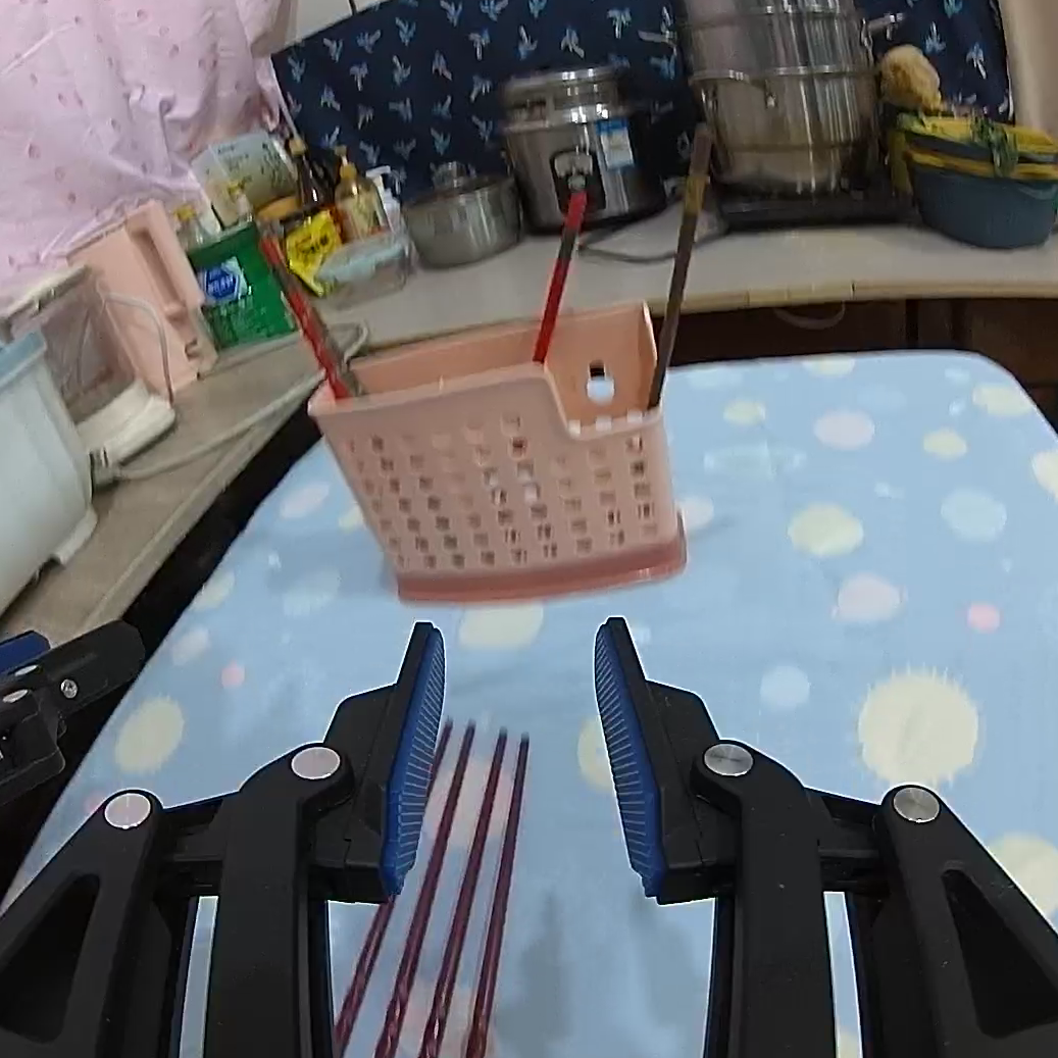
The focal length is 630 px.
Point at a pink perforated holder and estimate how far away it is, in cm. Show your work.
Position in the image: (500, 475)
Edge pixels: (350, 487), (665, 438)
Span in pixels = sqrt((665 - 350)**2 + (487 - 438)**2) = 319 px
Actual span ~ 17.8 cm
Depth = focal length * actual span / span in pixels = 630 * 17.8 / 319 = 35.2 cm
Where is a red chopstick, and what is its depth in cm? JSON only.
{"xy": [460, 936], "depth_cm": 21.8}
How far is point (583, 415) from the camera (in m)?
0.37
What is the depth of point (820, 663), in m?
0.28
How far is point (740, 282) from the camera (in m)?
0.63
